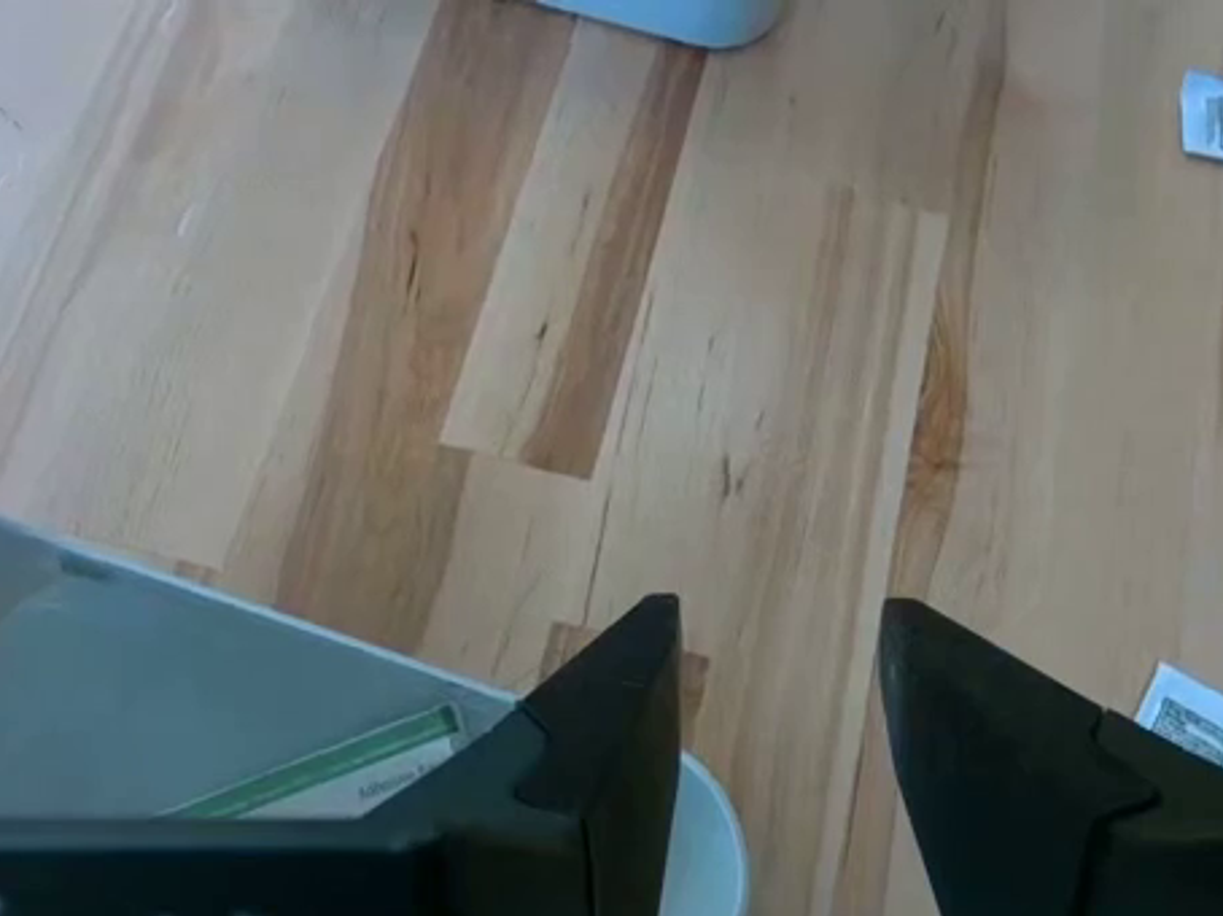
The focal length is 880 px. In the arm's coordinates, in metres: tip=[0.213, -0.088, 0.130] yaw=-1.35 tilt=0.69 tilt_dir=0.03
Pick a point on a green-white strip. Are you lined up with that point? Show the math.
Green-white strip: at (319, 777)
Going straight down, the gripper lands at: (678, 720)
Offset right in the image ≈ -0.089 m
Offset up in the image ≈ -0.015 m
Image right, in the arm's axes = (cos(yaw), sin(yaw)) = (cos(-1.35), sin(-1.35)) = (0.219, -0.976)
Image up, in the arm's axes = (-sin(yaw), cos(yaw)) = (0.976, 0.219)
Move = offset right * image right + offset up * image up = -0.089 * (0.219, -0.976) + (-0.015) * (0.976, 0.219) = (-0.034, 0.084) m
Goal = tip + move = (0.213, -0.088) + (-0.034, 0.084) = (0.179, -0.004) m
Length of the move = sqrt((-0.034)^2 + 0.084^2) = 0.091 m
Lined up (within 0.02 m)? 0.091 >= 0.02, so no
